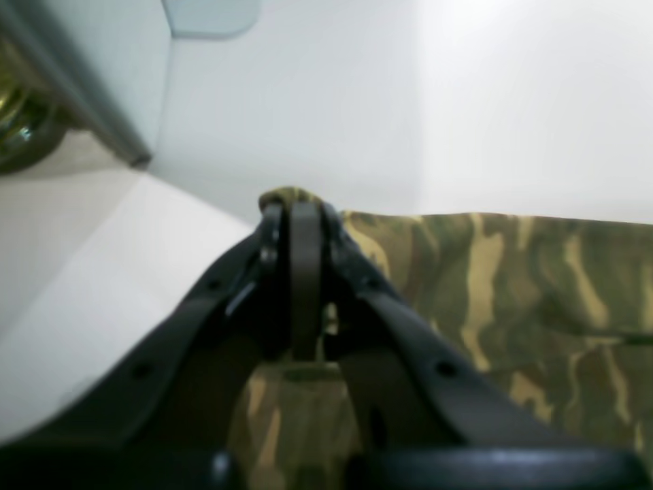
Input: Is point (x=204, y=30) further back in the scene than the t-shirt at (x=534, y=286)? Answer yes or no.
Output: yes
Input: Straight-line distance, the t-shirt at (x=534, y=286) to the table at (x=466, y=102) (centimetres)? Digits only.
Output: 13.2
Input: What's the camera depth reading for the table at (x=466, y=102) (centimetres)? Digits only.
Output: 26.0
